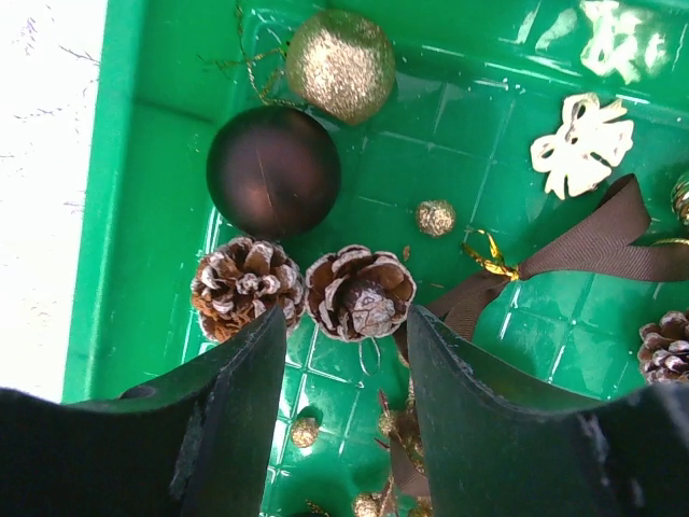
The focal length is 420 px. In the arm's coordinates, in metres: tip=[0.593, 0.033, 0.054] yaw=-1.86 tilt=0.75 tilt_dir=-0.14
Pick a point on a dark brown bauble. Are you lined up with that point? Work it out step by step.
Dark brown bauble: pixel (273, 161)
Going straight down, the gripper lands at: (344, 316)
Error right in the image ≈ -0.020 m
Error up in the image ≈ 0.053 m
Image right, in the arm's axes = (cos(yaw), sin(yaw)) = (cos(-1.86), sin(-1.86)) = (-0.285, -0.958)
Image up, in the arm's axes = (-sin(yaw), cos(yaw)) = (0.958, -0.285)
Move = error right × image right + error up × image up = -0.020 × (-0.285, -0.958) + 0.053 × (0.958, -0.285) = (0.056, 0.004) m
Goal = tip + move = (0.593, 0.033) + (0.056, 0.004) = (0.649, 0.037) m
Distance to move = √(0.056² + 0.004²) = 0.056 m
Lined up (within 0.02 m)? 0.056 ≥ 0.02, so no
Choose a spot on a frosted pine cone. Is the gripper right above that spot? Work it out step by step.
Frosted pine cone: pixel (360, 290)
Going straight down, the gripper lands at: (344, 316)
Error right in the image ≈ 0.005 m
Error up in the image ≈ 0.010 m
Image right, in the arm's axes = (cos(yaw), sin(yaw)) = (cos(-1.86), sin(-1.86)) = (-0.285, -0.958)
Image up, in the arm's axes = (-sin(yaw), cos(yaw)) = (0.958, -0.285)
Move = error right × image right + error up × image up = 0.005 × (-0.285, -0.958) + 0.010 × (0.958, -0.285) = (0.008, -0.008) m
Goal = tip + move = (0.593, 0.033) + (0.008, -0.008) = (0.601, 0.025) m
Distance to move = √(0.008² + (-0.008)²) = 0.011 m
Lined up (within 0.02 m)? 0.011 < 0.02, so yes
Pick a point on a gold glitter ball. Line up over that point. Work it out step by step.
Gold glitter ball: pixel (340, 56)
Going straight down, the gripper lands at: (344, 316)
Error right in the image ≈ 0.001 m
Error up in the image ≈ 0.086 m
Image right, in the arm's axes = (cos(yaw), sin(yaw)) = (cos(-1.86), sin(-1.86)) = (-0.285, -0.958)
Image up, in the arm's axes = (-sin(yaw), cos(yaw)) = (0.958, -0.285)
Move = error right × image right + error up × image up = 0.001 × (-0.285, -0.958) + 0.086 × (0.958, -0.285) = (0.082, -0.025) m
Goal = tip + move = (0.593, 0.033) + (0.082, -0.025) = (0.675, 0.008) m
Distance to move = √(0.082² + (-0.025)²) = 0.086 m
Lined up already (within 0.02 m)? 0.086 ≥ 0.02, so no
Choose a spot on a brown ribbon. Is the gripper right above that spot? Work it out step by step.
Brown ribbon: pixel (596, 247)
Going straight down, the gripper lands at: (344, 316)
Error right in the image ≈ 0.090 m
Error up in the image ≈ 0.025 m
Image right, in the arm's axes = (cos(yaw), sin(yaw)) = (cos(-1.86), sin(-1.86)) = (-0.285, -0.958)
Image up, in the arm's axes = (-sin(yaw), cos(yaw)) = (0.958, -0.285)
Move = error right × image right + error up × image up = 0.090 × (-0.285, -0.958) + 0.025 × (0.958, -0.285) = (-0.002, -0.093) m
Goal = tip + move = (0.593, 0.033) + (-0.002, -0.093) = (0.591, -0.060) m
Distance to move = √((-0.002)² + (-0.093)²) = 0.093 m
Lined up (within 0.02 m)? 0.093 ≥ 0.02, so no
